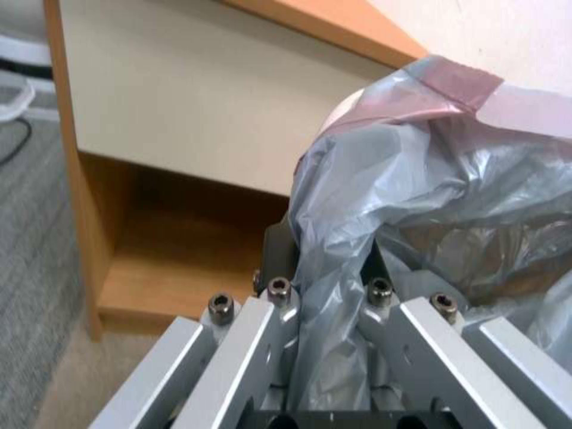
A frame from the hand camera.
Compared to pixel (151, 89), how much farther from the lens is pixel (196, 224), in mm? Number only.
311

distance camera pixel (549, 47)
Report lengths in mm. Number only.
712

how far is it pixel (151, 89) to pixel (220, 263)
Report lengths in mm. Number only.
314

Looking at this photo, what's the depth of pixel (157, 272), in mm? Number only.
504

the camera and pixel (220, 263) more than 310 mm apart?
Yes.

What's farther from the viewpoint: pixel (129, 318) or pixel (152, 202)?
pixel (152, 202)

